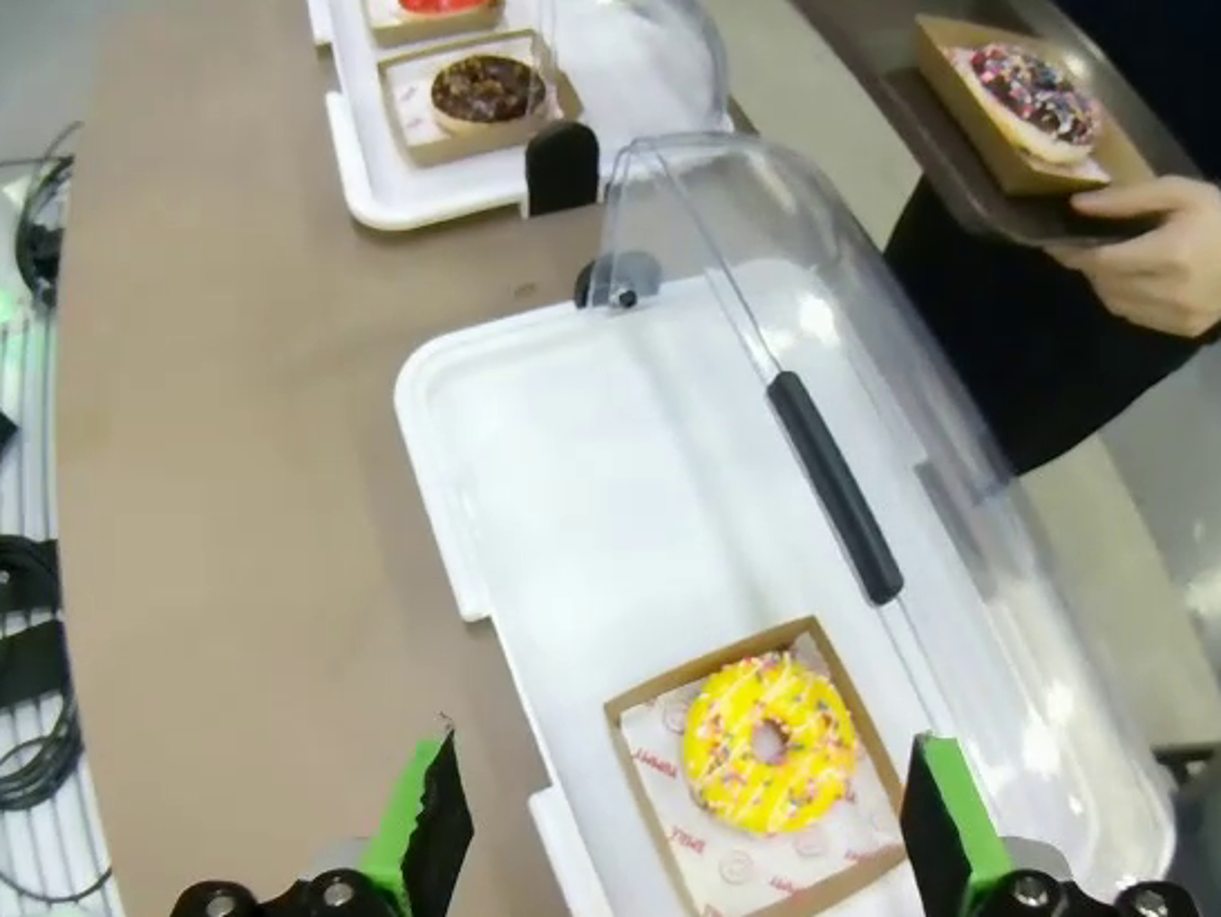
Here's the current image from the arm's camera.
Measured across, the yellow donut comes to 9 cm.
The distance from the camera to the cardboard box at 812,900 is 39 cm.
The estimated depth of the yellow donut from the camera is 40 cm.
